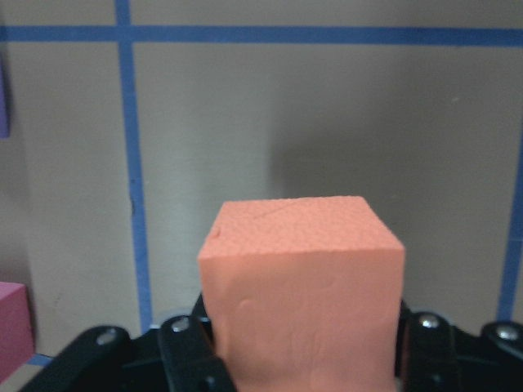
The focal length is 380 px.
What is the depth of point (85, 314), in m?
0.283
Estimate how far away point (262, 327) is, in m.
0.118
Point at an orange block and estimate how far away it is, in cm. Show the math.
Position in the image: (302, 273)
Edge pixels: (203, 294), (400, 294)
Size in pixels = 400 − 203 = 197 px
Real size ≈ 6.0 cm
Depth = focal length × real size ÷ size in pixels = 380 × 6.0 ÷ 197 = 11.6 cm
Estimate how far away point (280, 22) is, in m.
0.224
